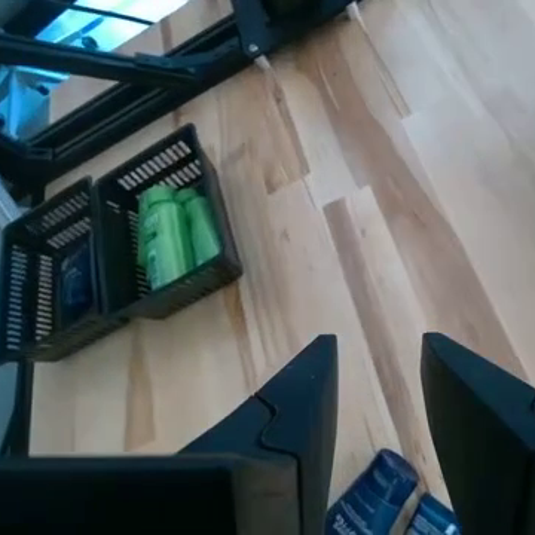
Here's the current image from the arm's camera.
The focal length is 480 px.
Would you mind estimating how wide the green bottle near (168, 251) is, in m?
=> About 0.040 m
